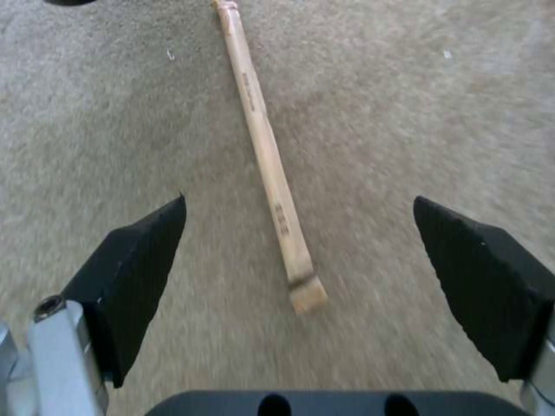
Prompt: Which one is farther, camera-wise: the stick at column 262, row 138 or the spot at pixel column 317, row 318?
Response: It's the stick at column 262, row 138.

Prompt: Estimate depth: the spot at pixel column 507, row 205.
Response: It's roughly 212 mm from the lens.

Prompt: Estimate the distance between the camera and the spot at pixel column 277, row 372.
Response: 181 mm from the camera.

